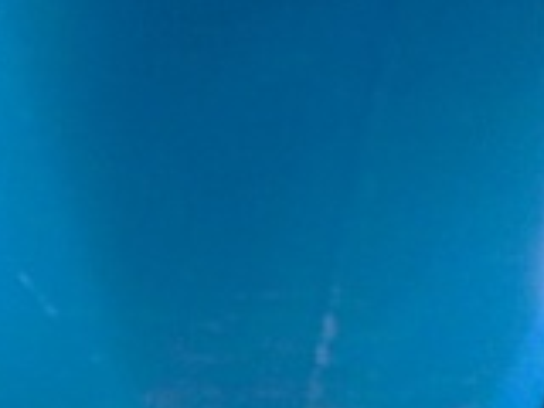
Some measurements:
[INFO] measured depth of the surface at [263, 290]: 5.4 cm.
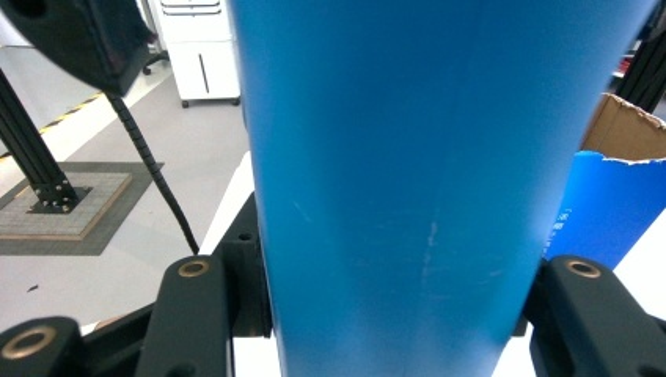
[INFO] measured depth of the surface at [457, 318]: 6.3 cm.
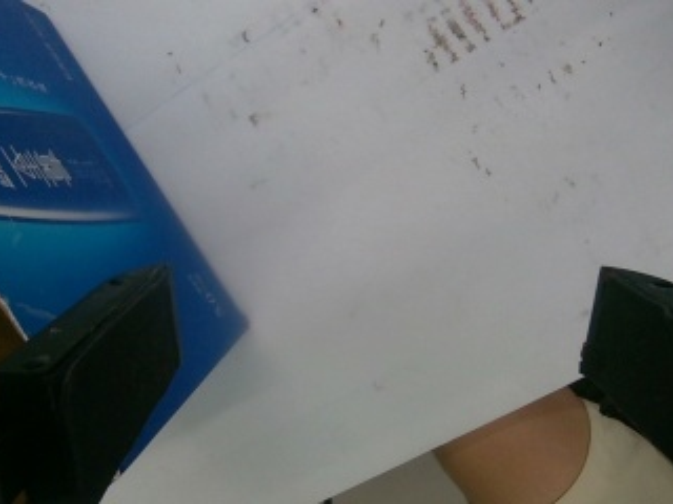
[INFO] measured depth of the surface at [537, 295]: 30.2 cm.
